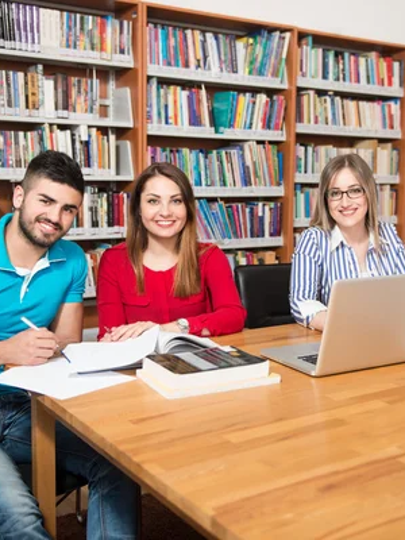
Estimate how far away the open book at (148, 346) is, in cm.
173.6
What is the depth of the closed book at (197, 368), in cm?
154.6
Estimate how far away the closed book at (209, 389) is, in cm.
152.0
